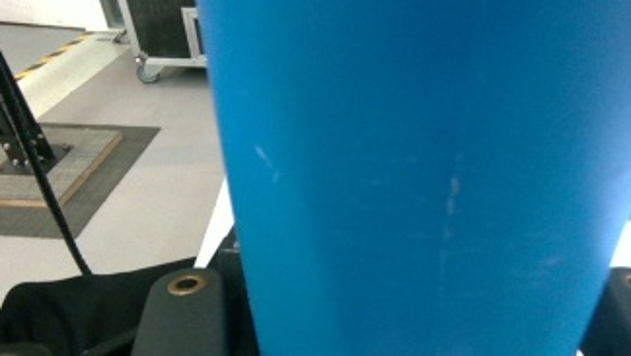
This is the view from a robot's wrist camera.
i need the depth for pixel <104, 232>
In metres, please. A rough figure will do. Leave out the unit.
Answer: 1.3
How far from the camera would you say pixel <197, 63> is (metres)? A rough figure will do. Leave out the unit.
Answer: 2.0
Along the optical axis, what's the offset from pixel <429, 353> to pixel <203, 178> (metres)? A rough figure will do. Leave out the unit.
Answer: 1.4
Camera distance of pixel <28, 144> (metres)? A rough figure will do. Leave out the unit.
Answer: 0.4
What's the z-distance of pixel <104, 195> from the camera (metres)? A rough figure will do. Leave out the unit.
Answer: 1.4
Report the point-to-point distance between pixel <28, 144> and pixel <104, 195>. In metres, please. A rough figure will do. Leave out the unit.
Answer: 1.0
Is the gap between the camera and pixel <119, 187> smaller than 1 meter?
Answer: No.
